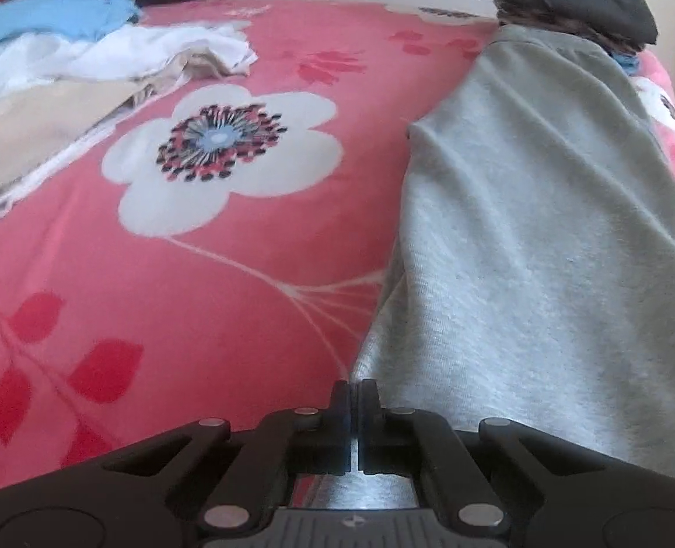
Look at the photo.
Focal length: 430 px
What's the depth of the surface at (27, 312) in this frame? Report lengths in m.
0.277 metres
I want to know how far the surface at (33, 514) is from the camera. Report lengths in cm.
4.9 centimetres
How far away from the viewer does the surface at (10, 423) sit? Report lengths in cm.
21.9 centimetres
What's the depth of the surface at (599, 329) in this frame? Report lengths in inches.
8.3 inches
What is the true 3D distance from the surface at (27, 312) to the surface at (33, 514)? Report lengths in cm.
30.0 centimetres
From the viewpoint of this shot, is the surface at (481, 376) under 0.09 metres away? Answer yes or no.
no
